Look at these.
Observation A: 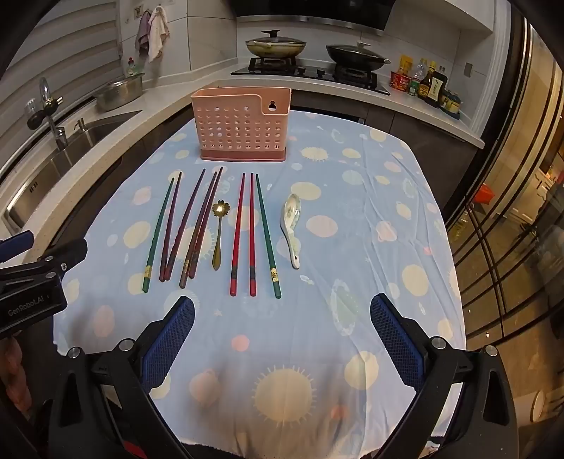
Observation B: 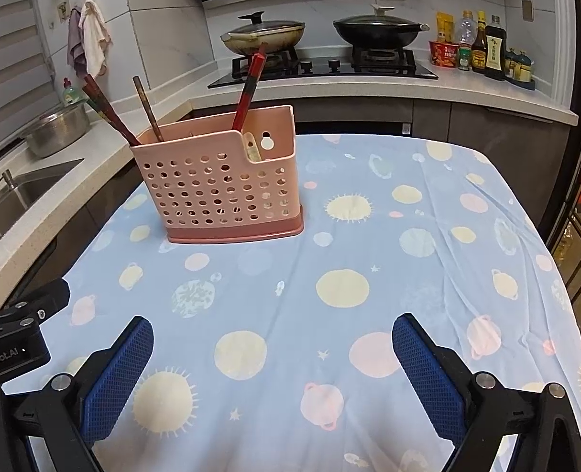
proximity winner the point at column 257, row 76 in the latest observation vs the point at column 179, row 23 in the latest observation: The point at column 257, row 76 in the latest observation.
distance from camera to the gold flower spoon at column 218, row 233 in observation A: 31.3 centimeters.
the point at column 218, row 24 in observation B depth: 111.7 centimeters.
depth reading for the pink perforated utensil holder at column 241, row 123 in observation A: 36.0 centimeters.
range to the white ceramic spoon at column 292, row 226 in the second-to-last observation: 32.8 centimeters.
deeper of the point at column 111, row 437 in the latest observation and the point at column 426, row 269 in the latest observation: The point at column 426, row 269 in the latest observation.
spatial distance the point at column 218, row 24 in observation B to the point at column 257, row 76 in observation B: 126.6 centimeters.
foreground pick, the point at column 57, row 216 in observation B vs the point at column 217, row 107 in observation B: The point at column 57, row 216 in observation B.
